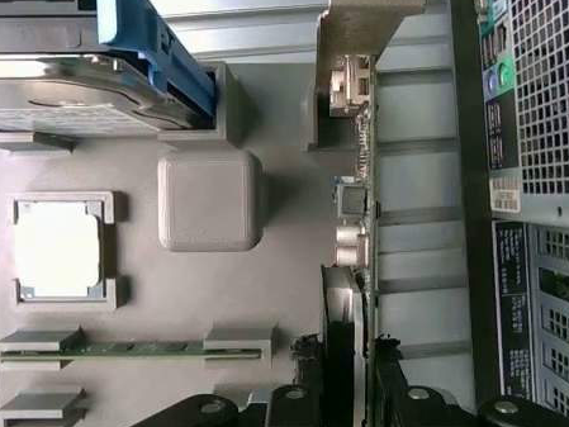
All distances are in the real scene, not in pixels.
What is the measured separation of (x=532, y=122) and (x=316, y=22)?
0.136 metres

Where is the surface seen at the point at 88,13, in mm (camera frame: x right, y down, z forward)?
(-51, -53, 133)

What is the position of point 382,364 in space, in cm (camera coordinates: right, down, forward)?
(2.6, 4.1, 13.3)

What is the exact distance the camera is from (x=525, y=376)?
268 millimetres

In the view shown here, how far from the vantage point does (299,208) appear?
28.2cm

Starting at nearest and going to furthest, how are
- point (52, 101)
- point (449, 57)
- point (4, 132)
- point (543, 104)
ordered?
1. point (52, 101)
2. point (543, 104)
3. point (4, 132)
4. point (449, 57)

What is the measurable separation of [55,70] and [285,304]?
18.3 centimetres

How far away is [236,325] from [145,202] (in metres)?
0.087

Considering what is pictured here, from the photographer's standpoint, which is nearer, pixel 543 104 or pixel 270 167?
pixel 543 104

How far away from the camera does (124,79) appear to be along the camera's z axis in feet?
0.501

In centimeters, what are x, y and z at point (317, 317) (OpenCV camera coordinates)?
(1.9, 5.9, 28.4)

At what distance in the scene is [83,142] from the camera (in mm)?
286

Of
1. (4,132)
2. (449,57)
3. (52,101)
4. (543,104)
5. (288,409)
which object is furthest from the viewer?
(449,57)

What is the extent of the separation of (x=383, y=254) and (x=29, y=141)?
19.4 cm

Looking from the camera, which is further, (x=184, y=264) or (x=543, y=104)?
(x=184, y=264)

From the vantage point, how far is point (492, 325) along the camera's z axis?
26.9cm

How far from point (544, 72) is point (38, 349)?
276mm

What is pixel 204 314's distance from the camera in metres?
0.287

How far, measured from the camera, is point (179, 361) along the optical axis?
288 mm

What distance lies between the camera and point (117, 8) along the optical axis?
0.123 m

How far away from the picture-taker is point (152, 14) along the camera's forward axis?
13.9 cm

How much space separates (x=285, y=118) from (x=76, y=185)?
0.404 ft
